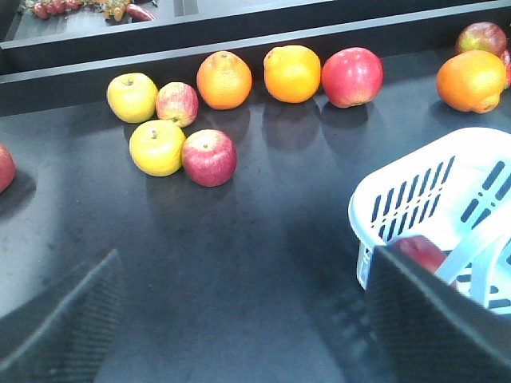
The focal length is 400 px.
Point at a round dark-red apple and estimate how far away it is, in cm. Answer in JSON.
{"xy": [352, 73], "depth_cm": 59.8}
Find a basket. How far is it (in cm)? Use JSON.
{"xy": [444, 193], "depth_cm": 46.6}
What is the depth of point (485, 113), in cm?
62.9
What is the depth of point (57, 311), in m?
0.085
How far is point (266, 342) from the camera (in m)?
0.433
